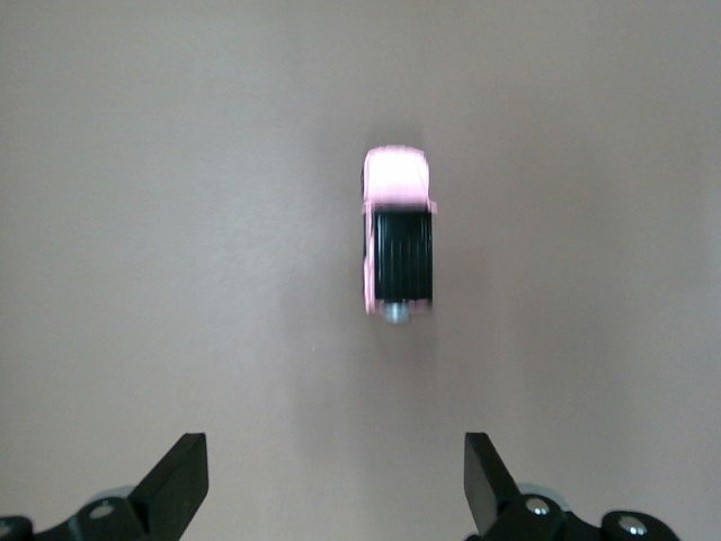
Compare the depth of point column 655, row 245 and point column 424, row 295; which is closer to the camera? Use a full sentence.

In this photo, of point column 655, row 245 and point column 424, row 295, the one closer to the camera is point column 424, row 295.

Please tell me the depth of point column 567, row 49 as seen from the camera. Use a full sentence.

The range from the camera to point column 567, row 49 is 34.7 centimeters.

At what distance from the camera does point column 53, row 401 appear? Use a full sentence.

The range from the camera to point column 53, row 401 is 32.2 centimeters.

